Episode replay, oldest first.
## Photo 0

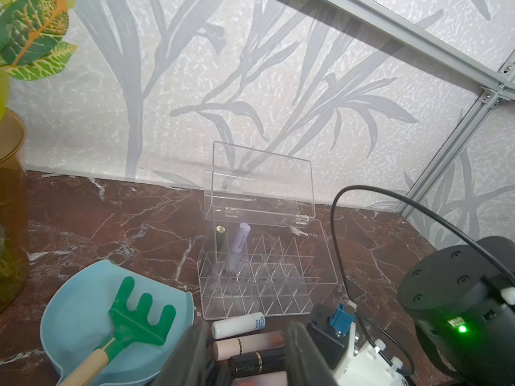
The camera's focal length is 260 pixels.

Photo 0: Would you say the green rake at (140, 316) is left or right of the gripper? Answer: left
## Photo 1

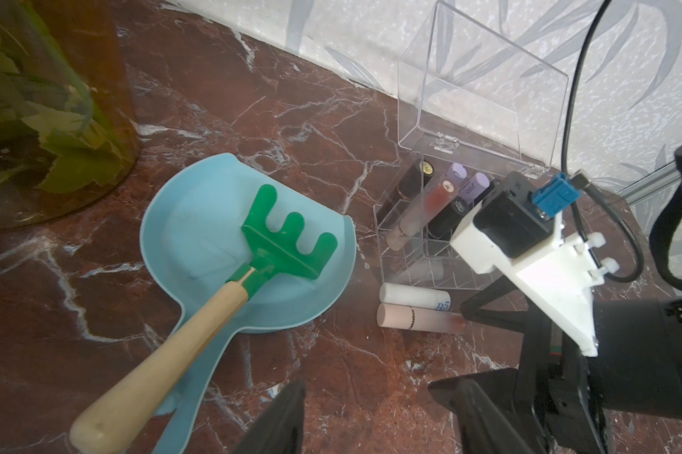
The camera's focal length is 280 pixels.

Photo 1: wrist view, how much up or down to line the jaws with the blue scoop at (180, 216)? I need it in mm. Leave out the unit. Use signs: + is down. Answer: -9
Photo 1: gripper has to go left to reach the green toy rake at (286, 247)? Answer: yep
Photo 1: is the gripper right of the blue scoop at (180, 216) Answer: yep
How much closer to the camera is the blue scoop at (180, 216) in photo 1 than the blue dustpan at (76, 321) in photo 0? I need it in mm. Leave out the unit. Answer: 68
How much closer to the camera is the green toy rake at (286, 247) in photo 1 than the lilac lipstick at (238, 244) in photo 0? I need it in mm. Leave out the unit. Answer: 152
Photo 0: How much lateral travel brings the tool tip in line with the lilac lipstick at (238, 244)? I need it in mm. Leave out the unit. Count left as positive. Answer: 9
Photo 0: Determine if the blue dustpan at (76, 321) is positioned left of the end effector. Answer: yep
